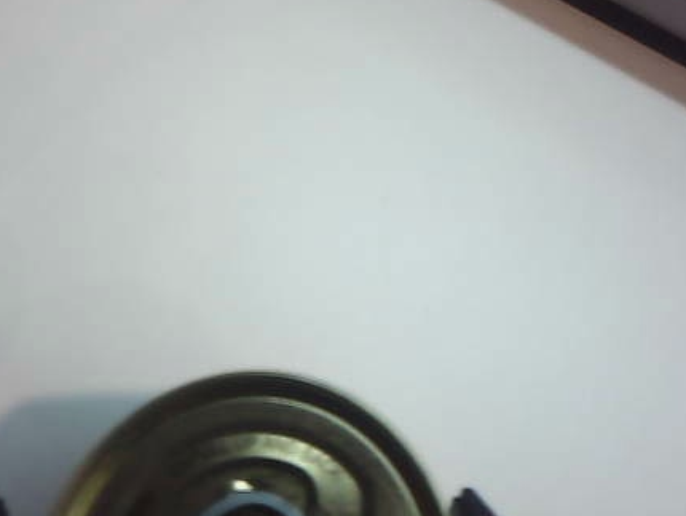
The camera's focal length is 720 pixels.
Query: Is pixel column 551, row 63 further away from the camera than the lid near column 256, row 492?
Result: yes
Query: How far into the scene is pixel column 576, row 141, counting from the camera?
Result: 6.8 inches
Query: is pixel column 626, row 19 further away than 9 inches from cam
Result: no
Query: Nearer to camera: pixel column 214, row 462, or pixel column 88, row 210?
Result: pixel column 214, row 462
